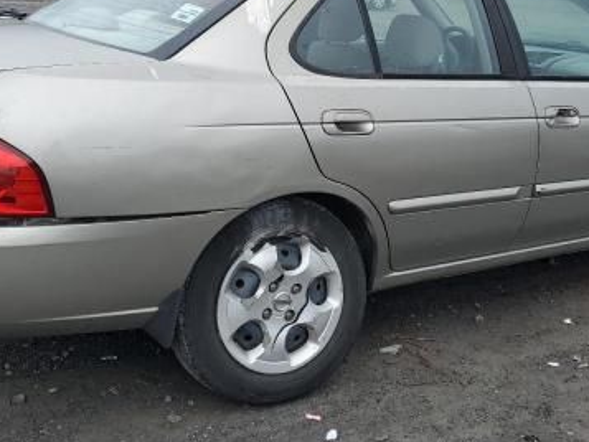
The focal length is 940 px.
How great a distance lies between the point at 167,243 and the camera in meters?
2.90

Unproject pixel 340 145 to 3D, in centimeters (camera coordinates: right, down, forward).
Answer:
(16, -26, 318)

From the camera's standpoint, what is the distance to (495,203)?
3674 mm

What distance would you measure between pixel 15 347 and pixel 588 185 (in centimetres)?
243

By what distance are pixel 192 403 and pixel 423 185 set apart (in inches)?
44.5

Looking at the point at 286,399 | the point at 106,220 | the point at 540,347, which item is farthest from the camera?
the point at 540,347

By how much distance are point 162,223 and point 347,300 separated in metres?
0.83

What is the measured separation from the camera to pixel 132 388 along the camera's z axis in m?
3.46

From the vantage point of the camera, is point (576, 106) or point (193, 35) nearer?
point (193, 35)

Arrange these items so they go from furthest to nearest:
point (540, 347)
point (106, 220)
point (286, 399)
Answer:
point (540, 347)
point (286, 399)
point (106, 220)

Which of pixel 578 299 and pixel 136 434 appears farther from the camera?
pixel 578 299

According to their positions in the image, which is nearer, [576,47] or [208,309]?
[208,309]

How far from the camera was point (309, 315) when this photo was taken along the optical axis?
333 cm

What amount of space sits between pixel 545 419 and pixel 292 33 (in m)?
1.65

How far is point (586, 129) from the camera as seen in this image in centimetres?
389

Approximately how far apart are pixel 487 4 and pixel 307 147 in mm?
1194

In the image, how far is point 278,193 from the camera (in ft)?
10.0

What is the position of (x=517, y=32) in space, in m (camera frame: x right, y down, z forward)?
(0.92, -0.78, 3.81)

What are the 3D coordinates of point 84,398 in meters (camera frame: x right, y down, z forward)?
(-0.73, 0.62, 3.38)

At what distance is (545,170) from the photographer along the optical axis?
12.4 ft

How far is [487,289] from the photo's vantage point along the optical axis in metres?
4.60

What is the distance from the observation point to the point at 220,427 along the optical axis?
323cm

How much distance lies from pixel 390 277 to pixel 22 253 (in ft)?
4.66
